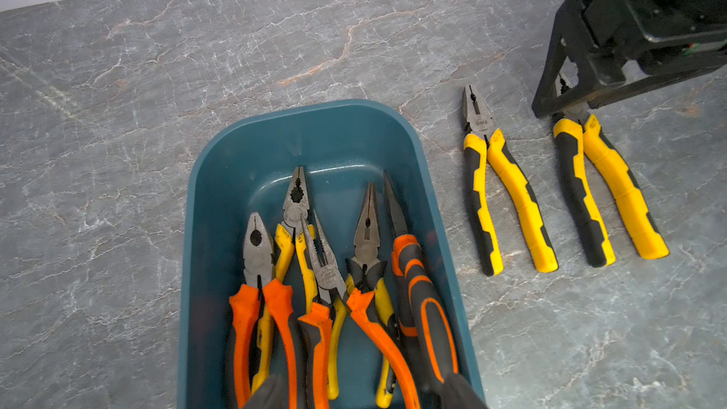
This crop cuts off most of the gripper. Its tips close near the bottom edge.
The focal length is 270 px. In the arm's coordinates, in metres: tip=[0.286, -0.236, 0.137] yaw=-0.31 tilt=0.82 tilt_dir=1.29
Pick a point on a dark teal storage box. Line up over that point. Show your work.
Dark teal storage box: pixel (301, 117)
Where the gripper would land: (362, 363)
Gap right in the picture ≈ -0.043 m
Gap up in the picture ≈ 0.165 m
Picture right, in the arm's axes = (cos(yaw), sin(yaw)) = (cos(-0.31), sin(-0.31)) = (0.952, -0.305)
Picture up, in the arm's axes = (-sin(yaw), cos(yaw)) = (0.305, 0.952)
Move = gap right × picture right + gap up × picture up = -0.043 × (0.952, -0.305) + 0.165 × (0.305, 0.952) = (0.009, 0.170) m
New position = tip + move = (0.286, -0.236) + (0.009, 0.170) = (0.295, -0.066) m
Distance to move = √(0.009² + 0.170²) = 0.170 m
Lined up before moving (within 0.02 m)? 0.170 ≥ 0.02, so no
